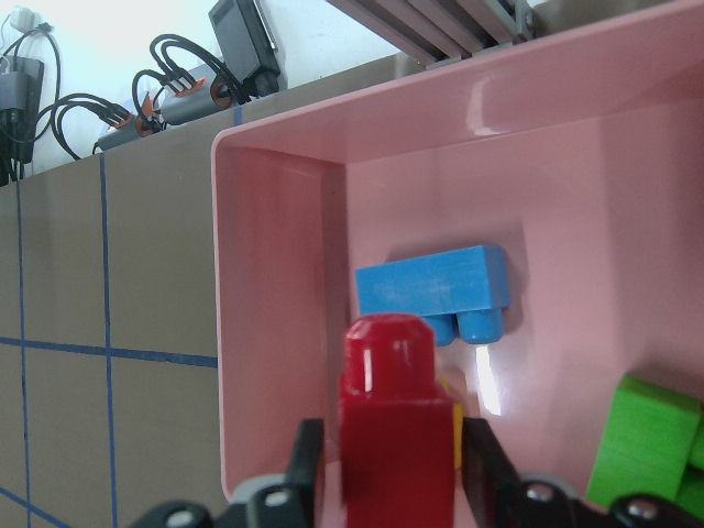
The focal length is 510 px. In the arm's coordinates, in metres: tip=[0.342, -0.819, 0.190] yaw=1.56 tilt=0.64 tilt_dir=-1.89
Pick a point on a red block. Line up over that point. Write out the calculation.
Red block: at (392, 406)
Going straight down, the gripper lands at: (391, 448)
Offset right in the image ≈ 0.013 m
Offset up in the image ≈ 0.017 m
Image right, in the arm's axes = (cos(yaw), sin(yaw)) = (cos(1.56), sin(1.56)) = (0.011, 1.000)
Image up, in the arm's axes = (-sin(yaw), cos(yaw)) = (-1.000, 0.011)
Move = offset right * image right + offset up * image up = 0.013 * (0.011, 1.000) + 0.017 * (-1.000, 0.011) = (-0.017, 0.013) m
Goal = tip + move = (0.342, -0.819) + (-0.017, 0.013) = (0.325, -0.806) m
Length of the move = sqrt((-0.017)^2 + 0.013^2) = 0.021 m
Already lined up (within 0.02 m)? 0.021 >= 0.02, so no
